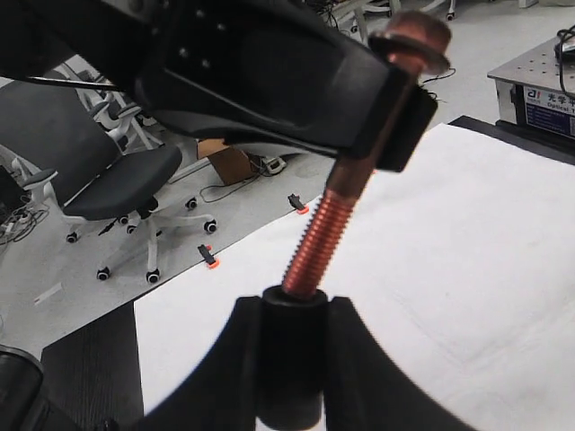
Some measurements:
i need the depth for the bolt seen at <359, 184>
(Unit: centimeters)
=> Estimated at 10.5 cm.
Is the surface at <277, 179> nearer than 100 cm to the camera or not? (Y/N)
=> N
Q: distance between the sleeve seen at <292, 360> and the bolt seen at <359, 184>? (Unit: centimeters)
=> roughly 4.5 cm
